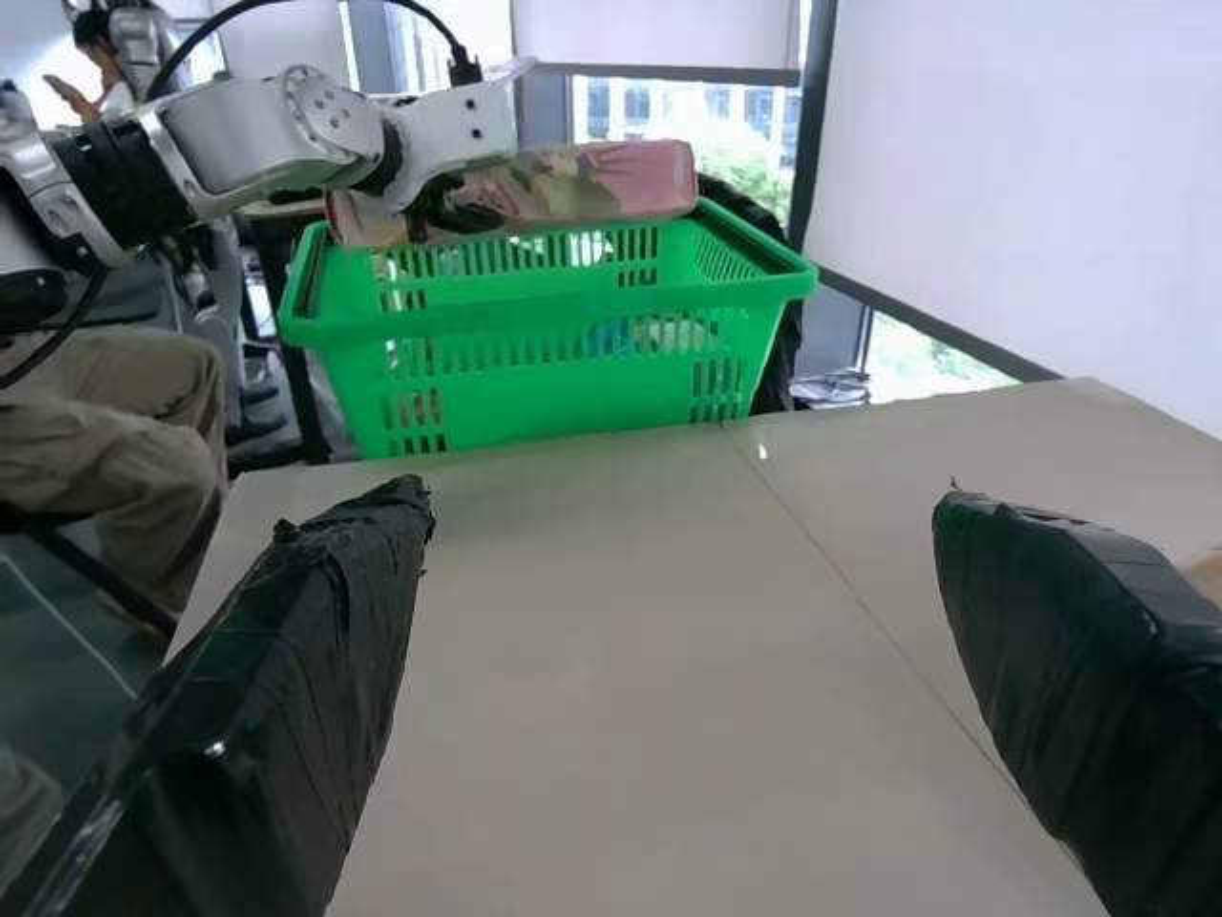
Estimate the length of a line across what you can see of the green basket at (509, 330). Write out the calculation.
Physical size ≈ 37.2 cm
Endpoints: (298, 343), (780, 315)
Size in the image = √((780 - 298)² + (343 - 315)²) = 483 px
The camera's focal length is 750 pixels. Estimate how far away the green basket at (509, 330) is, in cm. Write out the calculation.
Distance = focal length · physical size / size in the image = 750 · 37.2 / 483 = 57.8 cm
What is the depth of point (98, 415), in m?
0.98
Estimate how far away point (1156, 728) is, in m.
0.06
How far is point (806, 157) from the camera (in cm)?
121.3
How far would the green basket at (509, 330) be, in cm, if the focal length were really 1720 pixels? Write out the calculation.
Distance = focal length · physical size / size in the image = 1720 · 37.2 / 483 = 132.5 cm
